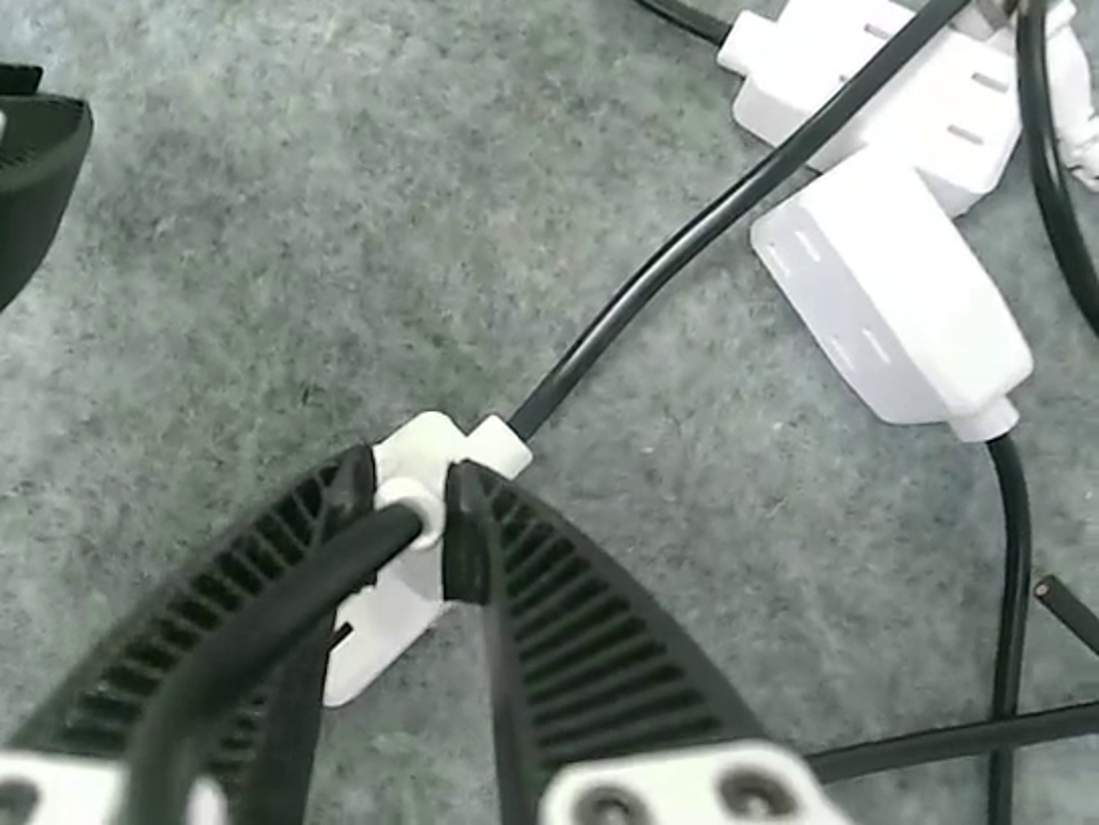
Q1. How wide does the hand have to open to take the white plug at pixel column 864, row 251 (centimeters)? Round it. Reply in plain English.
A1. The white plug at pixel column 864, row 251: about 3 centimetres.

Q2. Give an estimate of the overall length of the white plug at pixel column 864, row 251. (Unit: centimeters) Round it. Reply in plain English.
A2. around 6 centimetres

